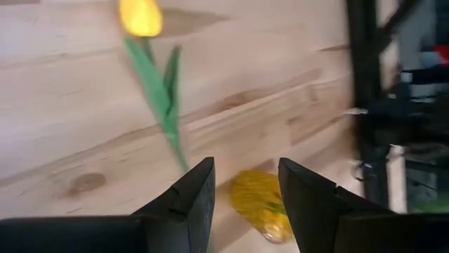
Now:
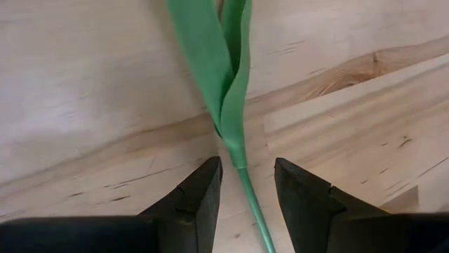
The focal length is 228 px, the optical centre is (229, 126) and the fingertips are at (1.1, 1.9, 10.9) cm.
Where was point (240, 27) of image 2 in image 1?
[173, 83]
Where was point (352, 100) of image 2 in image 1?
[230, 115]
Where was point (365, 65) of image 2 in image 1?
[235, 98]
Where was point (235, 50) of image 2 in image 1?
[172, 98]
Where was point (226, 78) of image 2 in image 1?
[167, 109]
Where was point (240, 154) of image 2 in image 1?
[175, 141]
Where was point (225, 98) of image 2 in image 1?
[168, 117]
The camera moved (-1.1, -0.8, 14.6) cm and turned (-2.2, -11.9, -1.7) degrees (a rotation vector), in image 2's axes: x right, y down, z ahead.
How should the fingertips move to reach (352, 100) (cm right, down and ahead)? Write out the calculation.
Match in image 1: (230, 115)
Lens distortion: small
Corrected for the turn = (230, 115) rotated by (2.2, 11.9, 1.7) degrees = (279, 107)
Shift in x = 279 - 352 = -73 px
Pixels from centre = 279 - 229 = 50 px
Depth = (focal length * move right - pixels from centre * move ahead) / shift = (228 * (-1.1) - 50 * 14.6) / (-73) = (-250.8 - 730) / (-73) = -980.8 / (-73) = 13.4 cm
Right of the camera = (x - centre x) * depth / focal length = (352 - 229) * 13.4 / 228 = 7.2 cm
Down from the camera = (y - centre y) * depth / focal length = (100 - 126) * 13.4 / 228 = -1.5 cm
Offset = (right, down, depth) - fingertips = (7.2, -1.5, 13.4) - (1.1, 1.9, 10.9) = (6.1, -3.4, 2.5) cm
Is that point where the fingertips would close? no
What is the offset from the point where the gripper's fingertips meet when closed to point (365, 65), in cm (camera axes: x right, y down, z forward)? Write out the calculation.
Match in image 1: (235, 98)
Lens distortion: small
Corrected for the turn = (235, 98) rotated by (2.2, 11.9, 1.7) degrees = (285, 89)
Shift in x = 285 - 365 = -80 px
Pixels from centre = 285 - 229 = 56 px
Depth = (focal length * move right - pixels from centre * move ahead) / shift = (228 * (-1.1) - 56 * 14.6) / (-80) = (-250.8 - 817.6) / (-80) = -1068.4 / (-80) = 13.4 cm
Right of the camera ~ 8.1 cm
Down from the camera ~ -3.7 cm
Offset = (right, down, depth) - fingertips = (8.1, -3.7, 13.4) - (1.1, 1.9, 10.9) = (7.0, -5.6, 2.5) cm
Is that point where the fingertips would close? no
